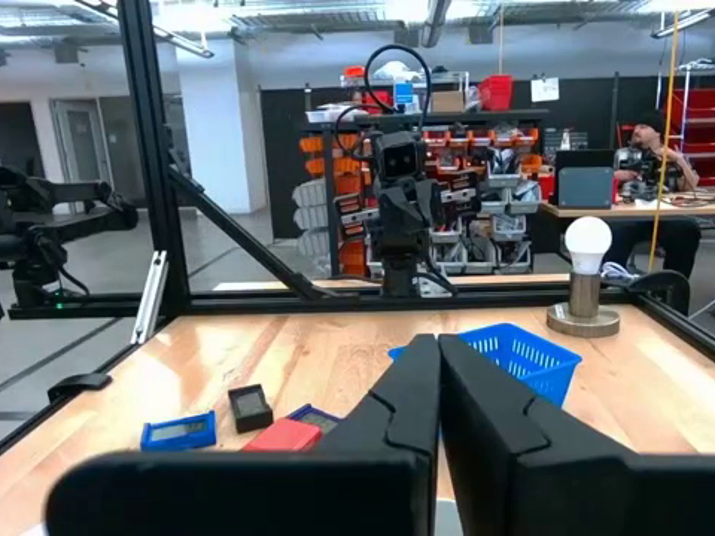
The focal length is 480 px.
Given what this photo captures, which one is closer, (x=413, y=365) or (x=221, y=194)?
(x=413, y=365)

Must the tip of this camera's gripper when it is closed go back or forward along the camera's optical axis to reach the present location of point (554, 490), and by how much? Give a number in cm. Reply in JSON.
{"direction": "back", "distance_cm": 6.3}

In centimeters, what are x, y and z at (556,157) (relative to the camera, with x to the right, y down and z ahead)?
(87.2, -48.6, 205.9)

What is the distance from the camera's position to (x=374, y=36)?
14.585ft

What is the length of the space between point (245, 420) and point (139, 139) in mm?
475

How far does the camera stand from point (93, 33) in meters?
4.512

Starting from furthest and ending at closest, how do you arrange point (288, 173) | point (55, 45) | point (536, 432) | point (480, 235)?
point (55, 45) > point (288, 173) > point (480, 235) > point (536, 432)

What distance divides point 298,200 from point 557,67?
277.6cm

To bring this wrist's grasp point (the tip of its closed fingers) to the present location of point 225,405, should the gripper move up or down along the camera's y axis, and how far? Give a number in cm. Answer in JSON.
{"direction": "down", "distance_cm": 12.3}

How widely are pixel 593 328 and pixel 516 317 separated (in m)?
0.114

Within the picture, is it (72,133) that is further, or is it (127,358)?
(72,133)

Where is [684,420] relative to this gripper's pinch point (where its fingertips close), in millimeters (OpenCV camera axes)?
(279, 119, 307)

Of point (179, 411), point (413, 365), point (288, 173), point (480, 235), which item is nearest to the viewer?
point (413, 365)

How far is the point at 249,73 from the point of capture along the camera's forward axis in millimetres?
4665

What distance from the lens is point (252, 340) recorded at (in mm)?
674

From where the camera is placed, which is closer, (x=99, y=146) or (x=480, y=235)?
(x=480, y=235)

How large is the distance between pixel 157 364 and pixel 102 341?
262.4 cm

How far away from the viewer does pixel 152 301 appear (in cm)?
72.1

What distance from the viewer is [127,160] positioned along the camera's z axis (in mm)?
4830

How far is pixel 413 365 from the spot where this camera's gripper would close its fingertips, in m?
0.025

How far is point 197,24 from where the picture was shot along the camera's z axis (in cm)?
446.6

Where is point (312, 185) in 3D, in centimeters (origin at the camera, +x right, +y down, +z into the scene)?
(-24.2, -45.1, 266.4)

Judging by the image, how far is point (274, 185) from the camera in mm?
4155

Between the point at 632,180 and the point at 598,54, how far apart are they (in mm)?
2385

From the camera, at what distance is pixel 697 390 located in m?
0.463

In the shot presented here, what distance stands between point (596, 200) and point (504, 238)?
0.428 metres

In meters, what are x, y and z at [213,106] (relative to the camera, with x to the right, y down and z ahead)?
(-1.382, -1.566, 4.771)
